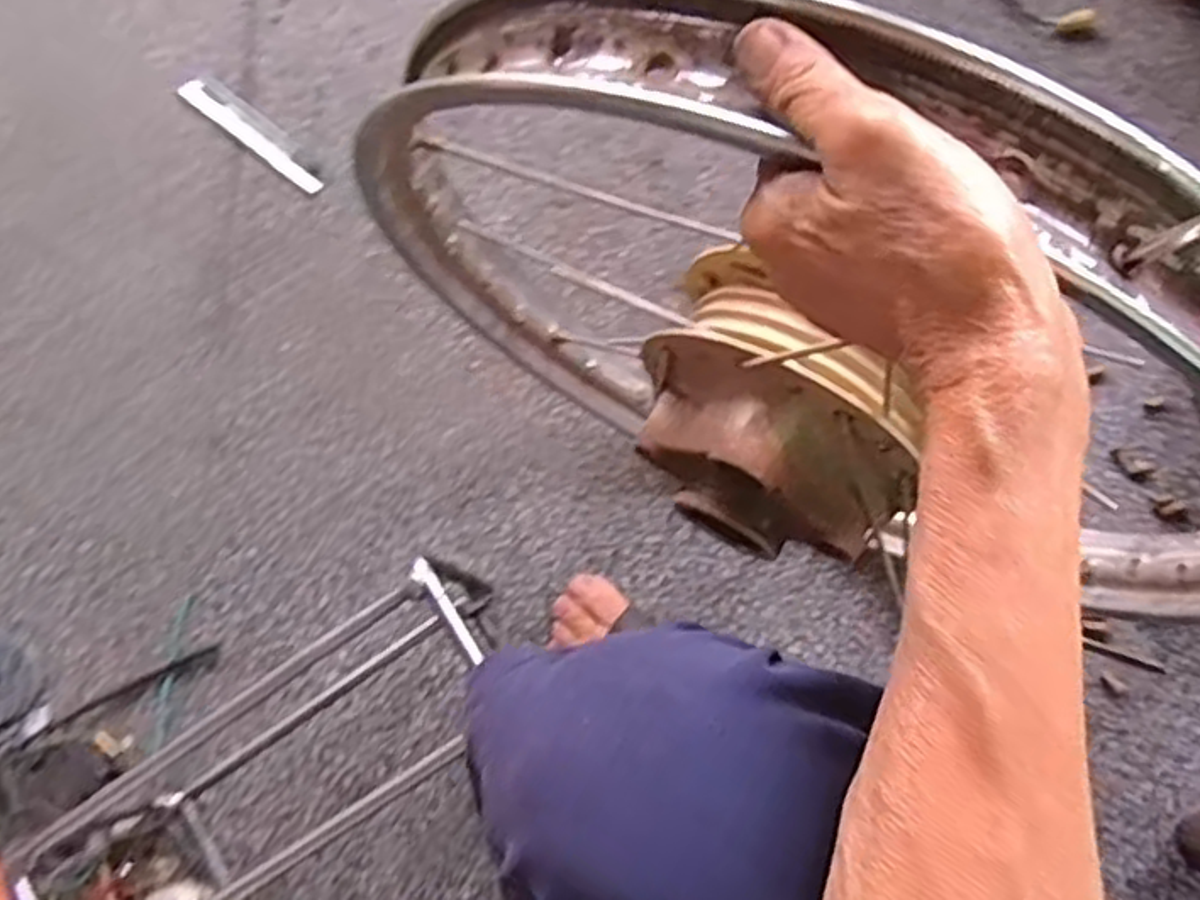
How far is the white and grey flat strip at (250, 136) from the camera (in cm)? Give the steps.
Endpoints: (186, 81), (323, 187)
Real size: about 14.4 cm
Apparent size = sqrt((323 - 186)^2 + (187 - 81)^2) = 173 px
Focal length: about 970 px
Distance = focal length * real size / apparent size = 970 * 14.4 / 173 = 80.7 cm
